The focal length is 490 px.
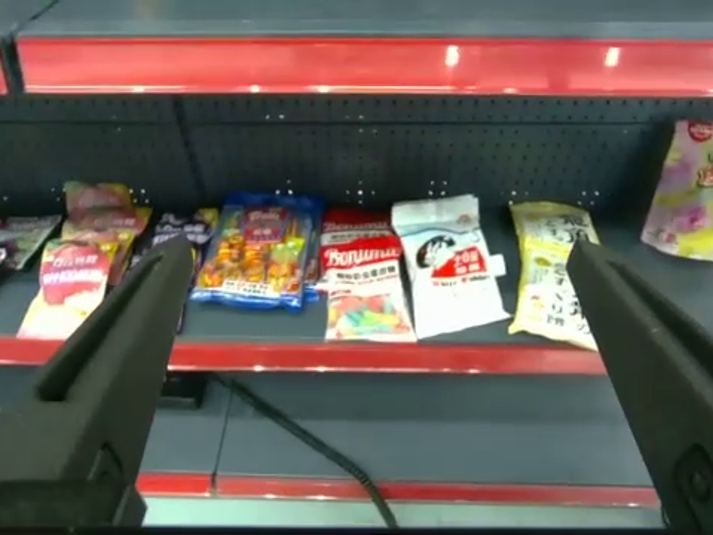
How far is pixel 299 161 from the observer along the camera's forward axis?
80.1 centimetres

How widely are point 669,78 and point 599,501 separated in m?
0.853

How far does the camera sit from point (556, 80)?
38.4cm

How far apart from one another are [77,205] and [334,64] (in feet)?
2.154

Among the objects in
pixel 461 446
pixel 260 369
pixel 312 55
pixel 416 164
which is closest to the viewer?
pixel 312 55

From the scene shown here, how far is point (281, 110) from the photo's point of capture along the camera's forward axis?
0.738 meters

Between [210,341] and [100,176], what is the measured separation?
381 mm

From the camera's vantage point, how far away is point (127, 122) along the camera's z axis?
2.465 ft

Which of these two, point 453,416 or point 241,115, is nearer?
point 241,115

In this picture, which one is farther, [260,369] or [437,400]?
[437,400]

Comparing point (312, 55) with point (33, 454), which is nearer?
point (33, 454)

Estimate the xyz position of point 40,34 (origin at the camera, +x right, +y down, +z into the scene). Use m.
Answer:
(-0.245, -0.180, 0.374)

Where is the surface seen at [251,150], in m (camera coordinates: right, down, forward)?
(-0.170, -0.187, 0.787)

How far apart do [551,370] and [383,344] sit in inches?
9.33

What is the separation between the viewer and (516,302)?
2.321 ft

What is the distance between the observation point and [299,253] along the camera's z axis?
0.740m

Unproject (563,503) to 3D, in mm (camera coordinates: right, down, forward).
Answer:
(402, 459, 945)

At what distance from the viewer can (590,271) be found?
115 mm

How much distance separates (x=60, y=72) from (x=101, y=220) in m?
0.473

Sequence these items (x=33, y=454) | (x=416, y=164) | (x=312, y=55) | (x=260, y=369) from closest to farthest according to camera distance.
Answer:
(x=33, y=454)
(x=312, y=55)
(x=260, y=369)
(x=416, y=164)

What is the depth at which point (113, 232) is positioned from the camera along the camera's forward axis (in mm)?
779

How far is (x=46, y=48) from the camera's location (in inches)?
14.85

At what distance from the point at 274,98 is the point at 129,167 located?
282 mm
